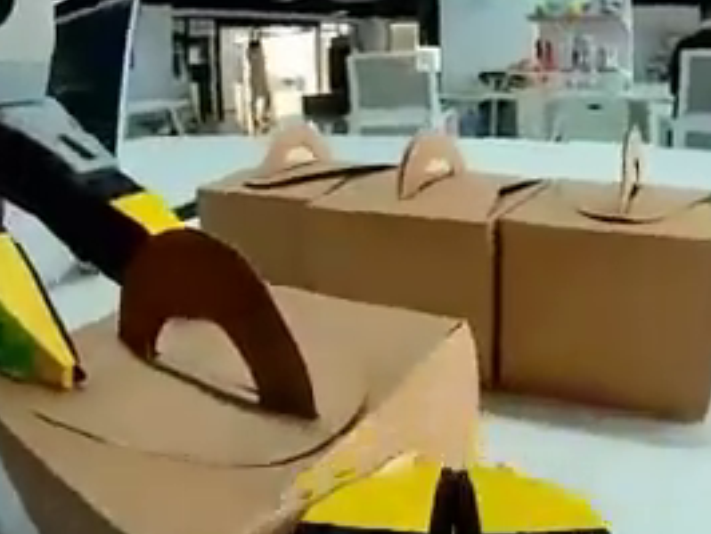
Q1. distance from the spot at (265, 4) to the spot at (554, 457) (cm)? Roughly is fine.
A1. 534

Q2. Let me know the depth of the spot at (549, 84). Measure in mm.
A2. 3288

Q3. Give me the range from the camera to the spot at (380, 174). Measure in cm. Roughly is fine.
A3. 31

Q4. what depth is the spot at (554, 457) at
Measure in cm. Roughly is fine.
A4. 20

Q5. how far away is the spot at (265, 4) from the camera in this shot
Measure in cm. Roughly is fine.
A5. 482

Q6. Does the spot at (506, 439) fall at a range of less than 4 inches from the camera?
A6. no

